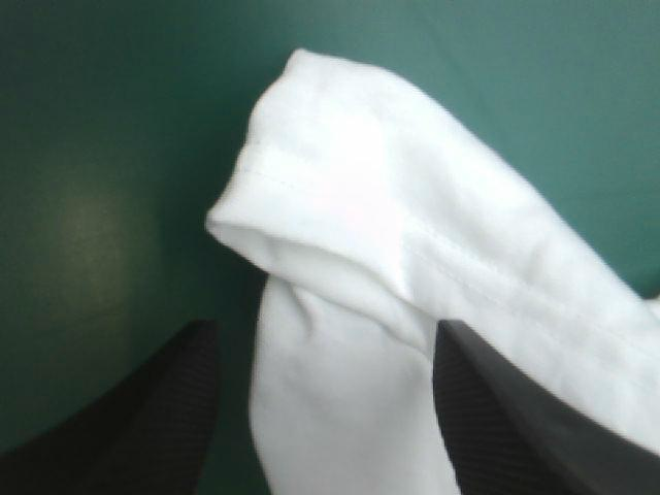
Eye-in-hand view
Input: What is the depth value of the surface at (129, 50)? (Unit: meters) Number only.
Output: 0.135
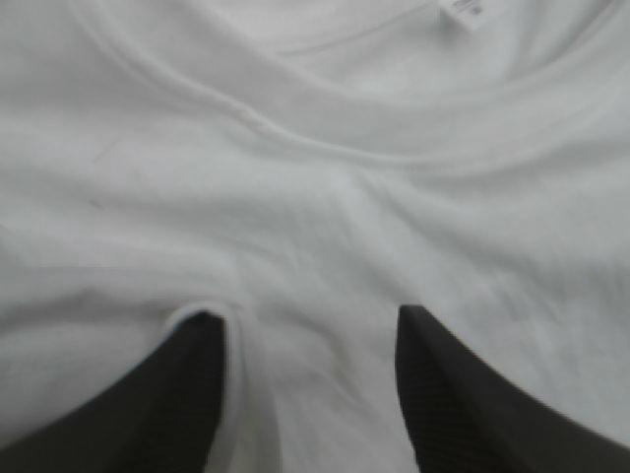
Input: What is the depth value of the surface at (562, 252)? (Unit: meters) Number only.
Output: 0.167
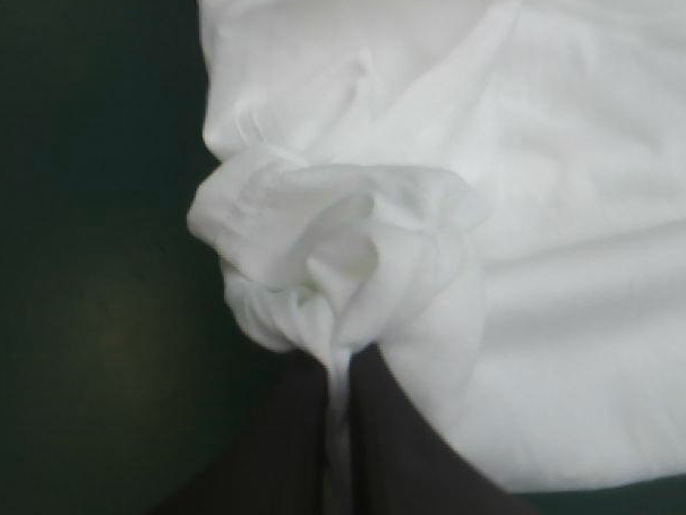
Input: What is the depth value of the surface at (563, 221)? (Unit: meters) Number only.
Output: 0.194
